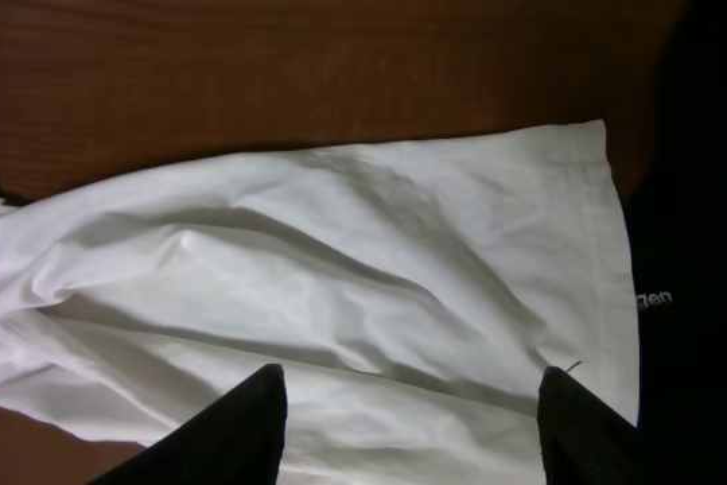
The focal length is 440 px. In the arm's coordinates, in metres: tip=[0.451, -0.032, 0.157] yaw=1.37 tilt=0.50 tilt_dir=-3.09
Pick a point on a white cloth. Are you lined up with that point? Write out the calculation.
White cloth: at (407, 267)
Going straight down, the gripper lands at: (452, 315)
Error right in the picture ≈ -0.027 m
Error up in the picture ≈ 0.028 m
Picture right, in the arm's axes = (cos(yaw), sin(yaw)) = (cos(1.37), sin(1.37)) = (0.199, 0.980)
Picture up, in the arm's axes = (-sin(yaw), cos(yaw)) = (-0.980, 0.199)
Move = error right × picture right + error up × picture up = -0.027 × (0.199, 0.980) + 0.028 × (-0.980, 0.199) = (-0.033, -0.021) m
Goal = tip + move = (0.451, -0.032) + (-0.033, -0.021) = (0.418, -0.053) m
Length of the move = √((-0.033)² + (-0.021)²) = 0.039 m
Lined up (within 0.02 m)? 0.039 ≥ 0.02, so no
